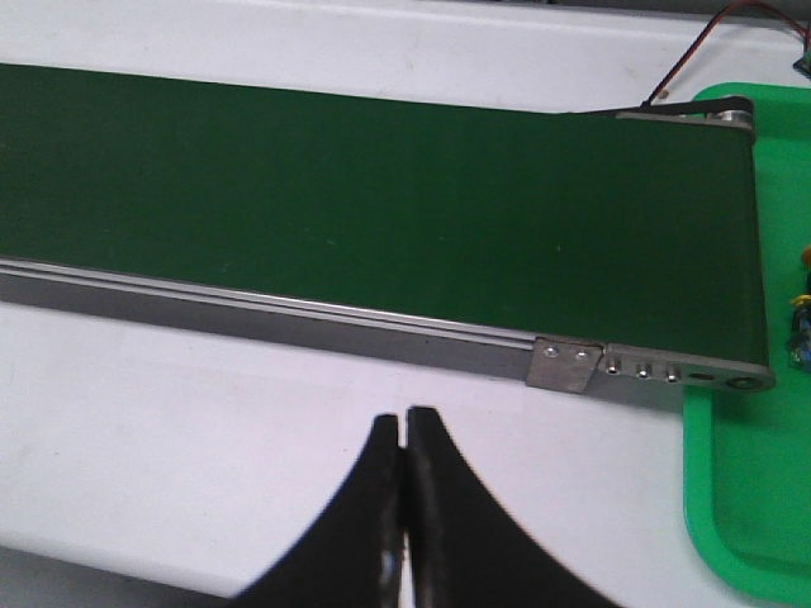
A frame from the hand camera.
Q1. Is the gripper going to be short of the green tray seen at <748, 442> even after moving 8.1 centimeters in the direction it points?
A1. yep

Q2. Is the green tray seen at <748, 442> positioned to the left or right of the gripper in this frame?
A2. right

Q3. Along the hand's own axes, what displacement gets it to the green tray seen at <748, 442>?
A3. 18.6 centimeters right, 12.9 centimeters down and 19.7 centimeters forward

